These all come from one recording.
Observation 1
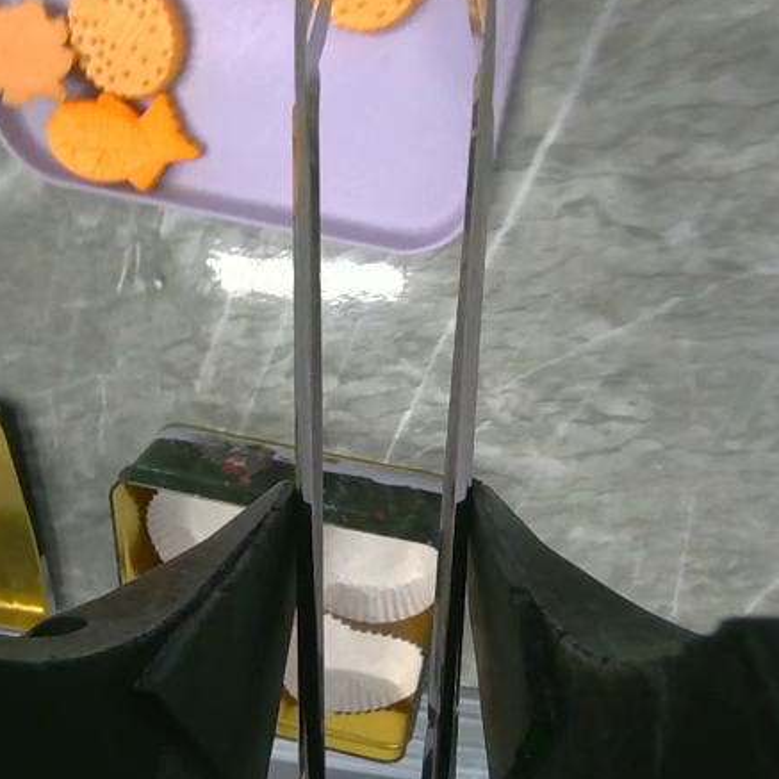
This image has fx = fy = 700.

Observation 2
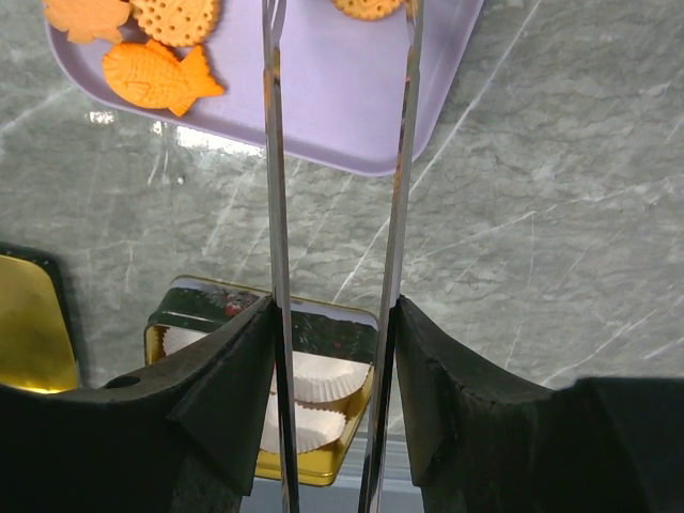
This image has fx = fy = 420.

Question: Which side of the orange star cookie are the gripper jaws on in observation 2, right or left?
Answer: Right.

